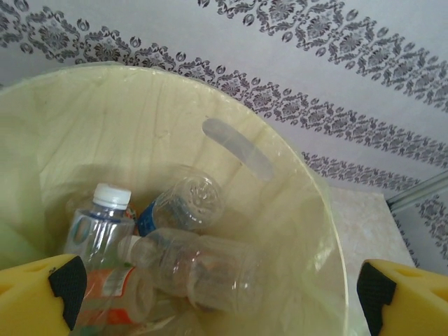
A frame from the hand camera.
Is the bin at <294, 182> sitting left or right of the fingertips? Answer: Right.
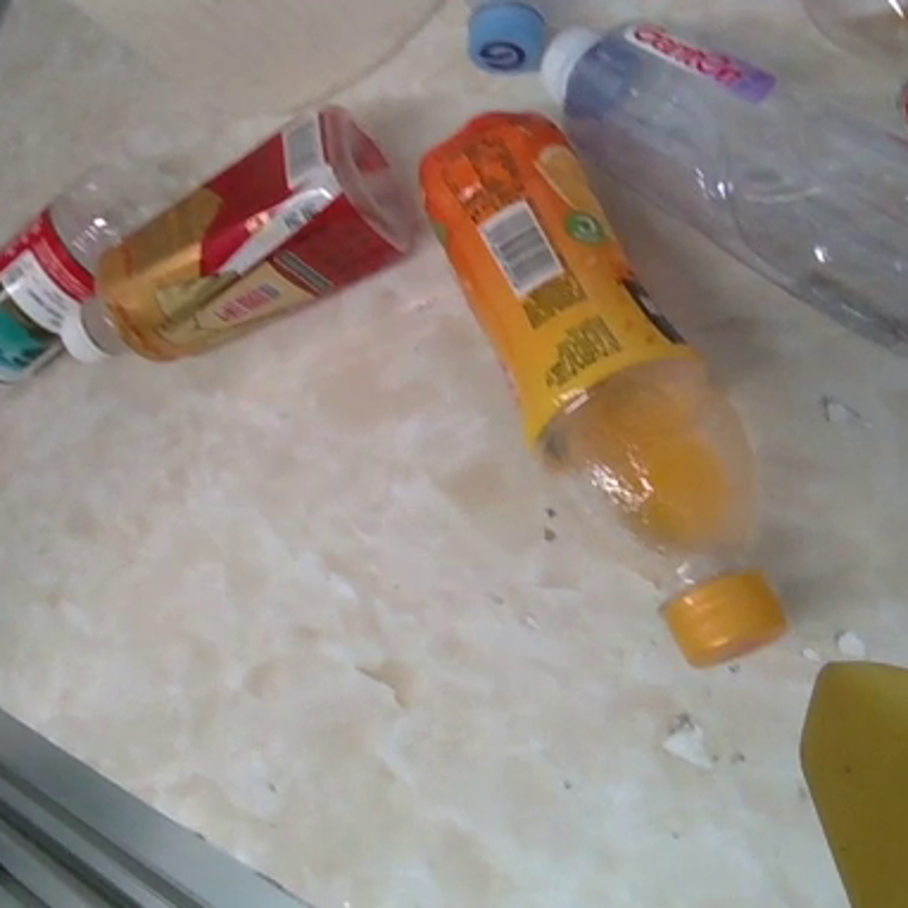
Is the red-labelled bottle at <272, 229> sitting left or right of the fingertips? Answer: Left.
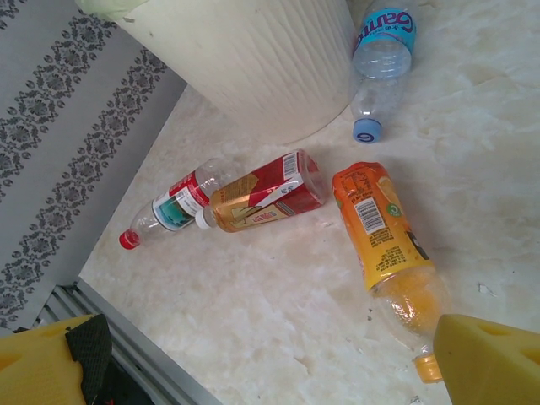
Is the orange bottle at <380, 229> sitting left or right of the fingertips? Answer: Right.
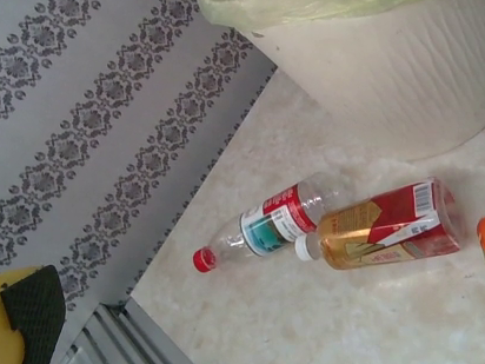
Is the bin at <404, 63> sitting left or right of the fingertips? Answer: Right.
